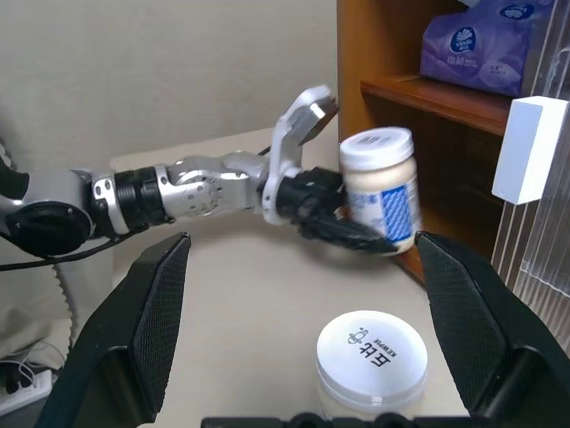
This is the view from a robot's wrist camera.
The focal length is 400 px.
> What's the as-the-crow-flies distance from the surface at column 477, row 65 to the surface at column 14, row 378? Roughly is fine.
117 cm
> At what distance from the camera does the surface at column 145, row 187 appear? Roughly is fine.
35 cm
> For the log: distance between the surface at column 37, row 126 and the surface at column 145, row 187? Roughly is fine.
69 cm
